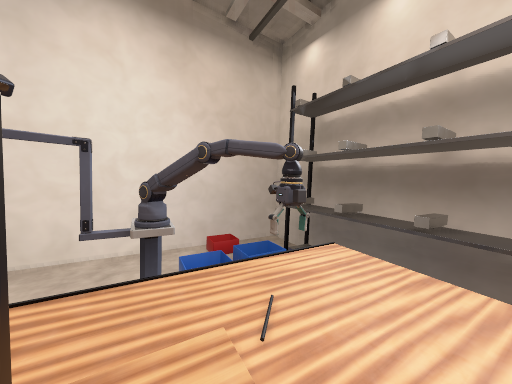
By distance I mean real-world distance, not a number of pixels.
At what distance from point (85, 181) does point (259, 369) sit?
82.6 cm

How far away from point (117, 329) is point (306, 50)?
14.186 ft

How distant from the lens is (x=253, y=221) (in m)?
4.03

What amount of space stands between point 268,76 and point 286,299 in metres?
4.26

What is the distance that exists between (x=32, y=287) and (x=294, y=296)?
112.96 inches

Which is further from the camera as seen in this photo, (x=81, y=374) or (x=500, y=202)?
(x=500, y=202)

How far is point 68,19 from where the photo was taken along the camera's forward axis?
2445 mm

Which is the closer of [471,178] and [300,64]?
[471,178]

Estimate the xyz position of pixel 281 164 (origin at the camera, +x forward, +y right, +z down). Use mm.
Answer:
(4106, 529, -571)

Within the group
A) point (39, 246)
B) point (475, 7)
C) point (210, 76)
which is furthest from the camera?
point (210, 76)

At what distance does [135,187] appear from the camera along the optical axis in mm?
2935

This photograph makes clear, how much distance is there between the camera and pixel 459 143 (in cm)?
145.1

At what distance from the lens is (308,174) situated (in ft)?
10.55

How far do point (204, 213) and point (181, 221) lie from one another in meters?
0.40

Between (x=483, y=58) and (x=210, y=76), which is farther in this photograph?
(x=210, y=76)

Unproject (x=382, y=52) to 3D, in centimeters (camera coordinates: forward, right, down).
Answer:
(241.0, 154.1, -169.9)

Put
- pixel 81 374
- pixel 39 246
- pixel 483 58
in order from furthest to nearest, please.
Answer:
1. pixel 39 246
2. pixel 483 58
3. pixel 81 374

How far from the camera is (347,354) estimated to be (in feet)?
1.43

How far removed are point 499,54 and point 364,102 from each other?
1.18 m

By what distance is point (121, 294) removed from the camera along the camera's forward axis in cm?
62.2

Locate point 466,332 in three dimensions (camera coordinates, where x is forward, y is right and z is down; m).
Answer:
(0.517, 0.550, 0.367)

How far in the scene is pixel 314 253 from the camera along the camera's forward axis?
1045 millimetres

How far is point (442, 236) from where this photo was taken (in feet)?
4.82
